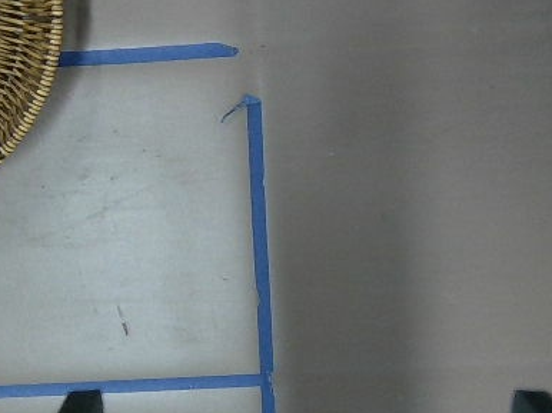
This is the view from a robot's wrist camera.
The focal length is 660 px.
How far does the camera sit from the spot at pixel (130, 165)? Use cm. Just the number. 45.3
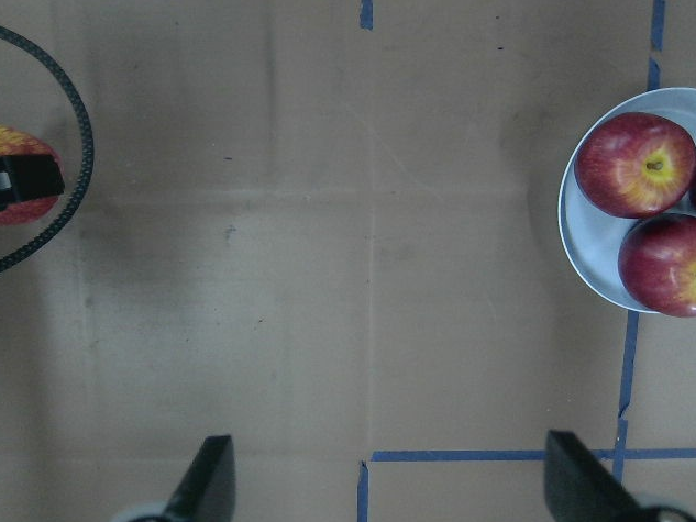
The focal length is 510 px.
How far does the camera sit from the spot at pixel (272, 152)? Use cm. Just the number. 42.4
